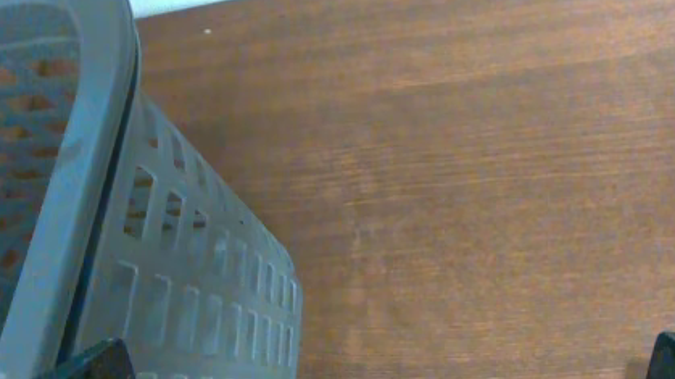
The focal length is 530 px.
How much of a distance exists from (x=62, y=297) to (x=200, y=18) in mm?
508

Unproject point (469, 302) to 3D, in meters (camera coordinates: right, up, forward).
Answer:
(0.099, -0.084, 0.382)

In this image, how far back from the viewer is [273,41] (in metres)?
0.55

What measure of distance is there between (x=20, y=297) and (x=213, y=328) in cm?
12.8

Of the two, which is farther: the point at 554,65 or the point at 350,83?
the point at 350,83

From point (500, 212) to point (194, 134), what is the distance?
1.013ft

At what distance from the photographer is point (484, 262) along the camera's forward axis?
1.278 feet

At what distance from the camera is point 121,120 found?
16.9 cm

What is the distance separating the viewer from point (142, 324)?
20.5 cm

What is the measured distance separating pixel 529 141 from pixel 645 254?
12.3 cm

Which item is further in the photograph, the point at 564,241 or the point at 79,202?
the point at 564,241

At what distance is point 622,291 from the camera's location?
13.69 inches

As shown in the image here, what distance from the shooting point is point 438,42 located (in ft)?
1.57

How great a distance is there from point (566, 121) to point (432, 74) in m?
0.13

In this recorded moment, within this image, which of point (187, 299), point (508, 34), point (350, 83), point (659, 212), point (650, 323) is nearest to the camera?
point (187, 299)

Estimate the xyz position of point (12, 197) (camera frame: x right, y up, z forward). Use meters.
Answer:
(-0.262, -0.006, 0.453)

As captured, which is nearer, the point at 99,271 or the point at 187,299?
the point at 99,271

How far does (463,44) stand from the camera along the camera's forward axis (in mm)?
469

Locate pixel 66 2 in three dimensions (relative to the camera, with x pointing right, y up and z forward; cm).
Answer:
(-9.3, 6.5, 19.1)

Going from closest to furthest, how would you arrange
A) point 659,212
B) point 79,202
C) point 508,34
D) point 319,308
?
point 79,202 < point 659,212 < point 319,308 < point 508,34

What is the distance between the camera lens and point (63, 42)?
23.0 cm

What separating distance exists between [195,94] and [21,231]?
0.20 m

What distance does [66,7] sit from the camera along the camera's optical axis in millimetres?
190
